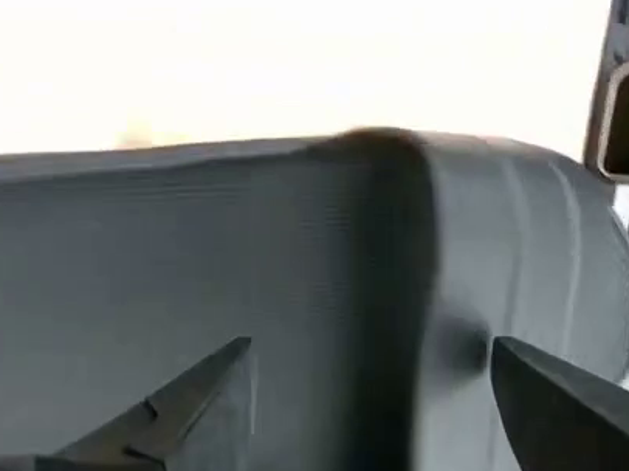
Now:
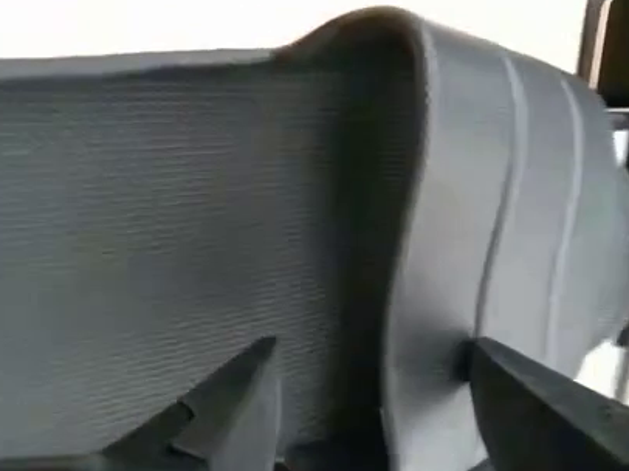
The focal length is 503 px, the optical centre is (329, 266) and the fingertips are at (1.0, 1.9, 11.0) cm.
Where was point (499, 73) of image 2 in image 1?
[498, 175]
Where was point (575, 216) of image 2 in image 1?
[579, 276]
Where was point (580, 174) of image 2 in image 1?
[579, 248]
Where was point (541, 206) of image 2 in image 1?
[548, 270]
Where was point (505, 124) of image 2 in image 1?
[503, 218]
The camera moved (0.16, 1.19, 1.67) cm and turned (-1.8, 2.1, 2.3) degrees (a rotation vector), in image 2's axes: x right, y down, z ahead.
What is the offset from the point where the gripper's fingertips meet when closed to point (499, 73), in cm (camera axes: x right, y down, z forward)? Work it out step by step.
Match in image 1: (498, 175)
Lens distortion: small
Without the rotation = (498, 175) rotated by (1.8, -2.1, -2.3) degrees = (475, 153)
Shift in y = 153 − 73 = 80 px
Pixels from centre = 153 − 266 = -113 px
Depth = (focal length × move down − pixels from centre × move ahead) ÷ shift = (503 × 1.19 − (-113) × 1.67) ÷ 80 = (598.57 − (-188.71)) ÷ 80 = 787.28 ÷ 80 = 9.8 cm
Right of the camera = (x − centre x) × depth ÷ focal length = (499 − 329) × 9.8 ÷ 503 = 3.3 cm
Down from the camera = (y − centre y) × depth ÷ focal length = (73 − 266) × 9.8 ÷ 503 = -3.8 cm
From the fingertips = (right, down, depth) − fingertips = (3.3, -3.8, 9.8) − (1.0, 1.9, 11.0) = (2.3, -5.7, -1.2) cm
Between the fingers? no
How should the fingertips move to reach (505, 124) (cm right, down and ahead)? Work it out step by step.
Match in image 1: (503, 218)
Lens distortion: small
Without the rotation = (503, 218) rotated by (1.8, -2.1, -2.3) degrees = (481, 196)
Shift in y = 196 − 124 = 72 px
Pixels from centre = 196 − 266 = -70 px
Depth = (focal length × move down − pixels from centre × move ahead) ÷ shift = (503 × 1.19 − (-70) × 1.67) ÷ 72 = (598.57 − (-116.9)) ÷ 72 = 715.47 ÷ 72 = 9.9 cm
Right of the camera = (x − centre x) × depth ÷ focal length = (505 − 329) × 9.9 ÷ 503 = 3.5 cm
Down from the camera = (y − centre y) × depth ÷ focal length = (124 − 266) × 9.9 ÷ 503 = -2.8 cm
From the fingertips = (right, down, depth) − fingertips = (3.5, -2.8, 9.9) − (1.0, 1.9, 11.0) = (2.5, -4.7, -1.1) cm
Between the fingers? no
